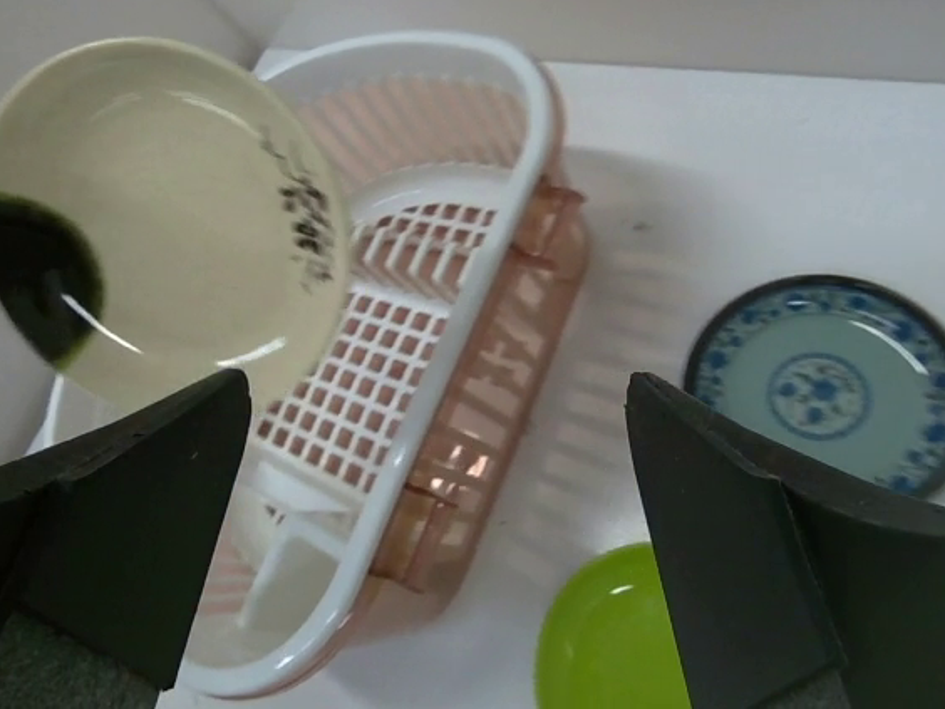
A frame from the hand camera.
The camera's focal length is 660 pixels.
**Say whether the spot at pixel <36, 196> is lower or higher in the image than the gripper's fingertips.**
The spot at pixel <36, 196> is higher in the image.

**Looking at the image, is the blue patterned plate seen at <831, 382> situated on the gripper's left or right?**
Easy: right.

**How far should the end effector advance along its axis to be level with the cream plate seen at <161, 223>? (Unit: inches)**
It's 4.4 in.

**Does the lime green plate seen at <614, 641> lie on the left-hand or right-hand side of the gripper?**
Should be right.

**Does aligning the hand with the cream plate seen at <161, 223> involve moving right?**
No

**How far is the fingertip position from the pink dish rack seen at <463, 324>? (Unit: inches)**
7.2 in from the fingertips.

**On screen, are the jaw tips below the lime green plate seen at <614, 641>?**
No.

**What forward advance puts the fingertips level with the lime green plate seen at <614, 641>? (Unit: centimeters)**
About 1.4 cm.

